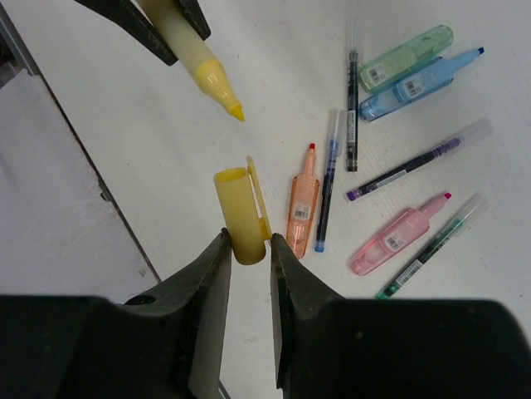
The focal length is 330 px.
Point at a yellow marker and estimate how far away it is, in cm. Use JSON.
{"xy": [202, 64], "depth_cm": 14.3}
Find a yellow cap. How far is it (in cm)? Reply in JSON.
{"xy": [250, 229], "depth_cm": 13.6}
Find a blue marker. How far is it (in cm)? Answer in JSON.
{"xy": [436, 75], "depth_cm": 28.6}
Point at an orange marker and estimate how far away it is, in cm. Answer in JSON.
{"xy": [304, 186], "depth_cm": 31.8}
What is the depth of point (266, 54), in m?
0.321
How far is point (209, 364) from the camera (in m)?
0.078
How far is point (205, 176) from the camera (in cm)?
34.7
